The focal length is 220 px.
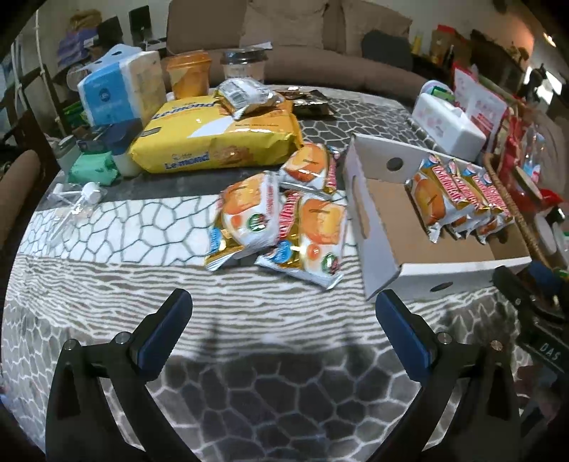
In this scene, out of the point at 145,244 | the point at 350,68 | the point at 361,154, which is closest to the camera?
the point at 145,244

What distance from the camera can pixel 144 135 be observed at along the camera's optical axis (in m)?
0.228

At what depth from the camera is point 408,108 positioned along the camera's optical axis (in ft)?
1.663

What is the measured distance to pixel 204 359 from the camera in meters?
0.148

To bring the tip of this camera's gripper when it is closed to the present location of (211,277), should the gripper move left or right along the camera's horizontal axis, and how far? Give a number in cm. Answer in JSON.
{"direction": "left", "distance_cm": 6.6}

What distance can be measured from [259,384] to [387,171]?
0.288 metres

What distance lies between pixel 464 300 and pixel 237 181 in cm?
31.9

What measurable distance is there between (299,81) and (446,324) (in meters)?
1.028

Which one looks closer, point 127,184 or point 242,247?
point 242,247

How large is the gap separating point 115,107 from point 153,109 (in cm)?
6.9

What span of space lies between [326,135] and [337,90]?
0.956ft

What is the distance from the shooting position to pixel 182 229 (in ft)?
0.726

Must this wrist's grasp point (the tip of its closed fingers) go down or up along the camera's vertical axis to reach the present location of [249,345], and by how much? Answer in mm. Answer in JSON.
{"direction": "down", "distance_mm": 59}

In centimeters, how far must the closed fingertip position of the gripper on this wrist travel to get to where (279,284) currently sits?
6.4

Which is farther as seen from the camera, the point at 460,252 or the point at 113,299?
the point at 460,252

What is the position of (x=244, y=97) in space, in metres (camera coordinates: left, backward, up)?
(0.047, -0.232, 0.161)

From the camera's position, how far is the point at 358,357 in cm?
15.5

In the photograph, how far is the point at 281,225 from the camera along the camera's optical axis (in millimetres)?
189

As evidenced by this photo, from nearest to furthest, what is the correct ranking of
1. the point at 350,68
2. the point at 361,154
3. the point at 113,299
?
1. the point at 113,299
2. the point at 361,154
3. the point at 350,68

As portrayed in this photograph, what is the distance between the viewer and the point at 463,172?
0.764 ft

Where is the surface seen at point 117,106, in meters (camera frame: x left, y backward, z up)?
(0.259, -0.230, 0.193)

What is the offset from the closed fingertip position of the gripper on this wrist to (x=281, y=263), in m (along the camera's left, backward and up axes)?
(0.001, -0.049, 0.006)

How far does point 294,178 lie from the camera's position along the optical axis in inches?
9.38

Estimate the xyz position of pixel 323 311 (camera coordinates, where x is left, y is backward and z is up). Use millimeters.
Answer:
(-35, -180, -71)

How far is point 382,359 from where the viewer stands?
15.3 centimetres

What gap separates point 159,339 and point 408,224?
27.2 cm

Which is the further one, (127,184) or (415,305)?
(127,184)
